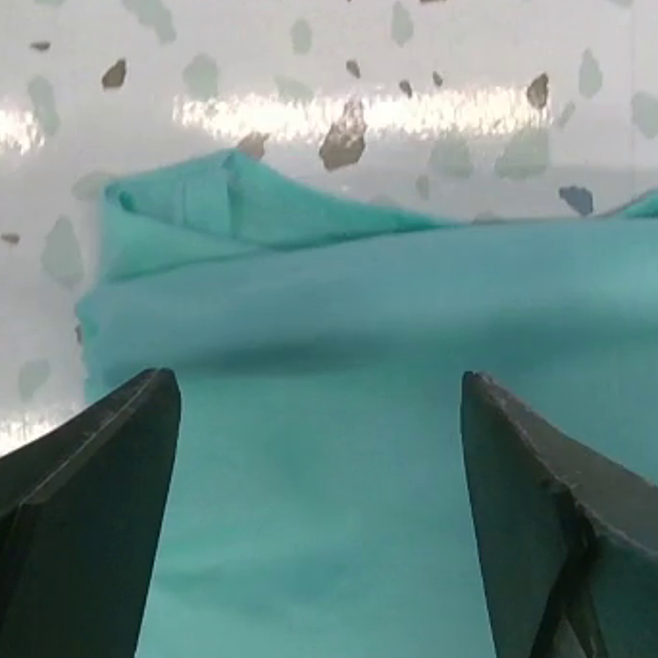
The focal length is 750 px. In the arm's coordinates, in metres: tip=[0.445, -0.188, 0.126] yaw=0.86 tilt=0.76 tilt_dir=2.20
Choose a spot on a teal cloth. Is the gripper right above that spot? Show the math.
Teal cloth: pixel (318, 322)
Going straight down, the gripper lands at: (274, 319)
Offset right in the picture ≈ 0.013 m
Offset up in the picture ≈ -0.001 m
Picture right, in the arm's axes = (cos(yaw), sin(yaw)) = (cos(0.86), sin(0.86)) = (0.652, 0.758)
Picture up, in the arm's axes = (-sin(yaw), cos(yaw)) = (-0.758, 0.652)
Move = offset right × picture right + offset up × picture up = 0.013 × (0.652, 0.758) + (-0.001) × (-0.758, 0.652) = (0.009, 0.009) m
Target = tip + move = (0.445, -0.188) + (0.009, 0.009) = (0.454, -0.179) m
Distance to move = √(0.009² + 0.009²) = 0.013 m
Lined up (within 0.02 m)? 0.013 < 0.02, so yes
